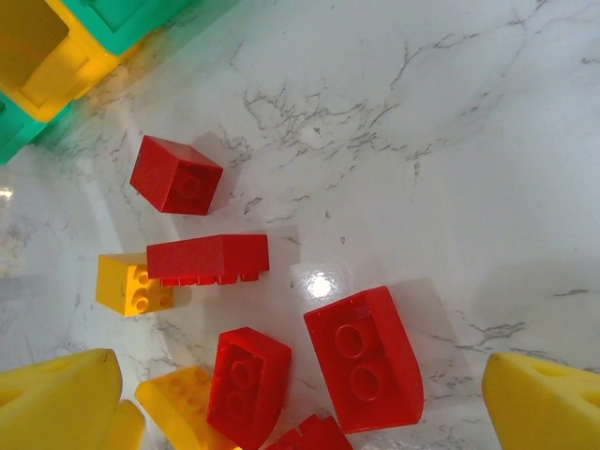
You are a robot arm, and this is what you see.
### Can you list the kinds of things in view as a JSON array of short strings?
["red toy bricks", "yellow toy bricks", "green and yellow object", "marble-patterned surface", "yellow gripper fingers"]

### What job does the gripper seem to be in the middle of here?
Picking up toy building bricks

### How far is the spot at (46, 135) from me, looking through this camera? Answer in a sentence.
The distance between the lens and the spot at (46, 135) is 14.8in.

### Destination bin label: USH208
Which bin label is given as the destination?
USH208

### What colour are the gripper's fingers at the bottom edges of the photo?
Yellow

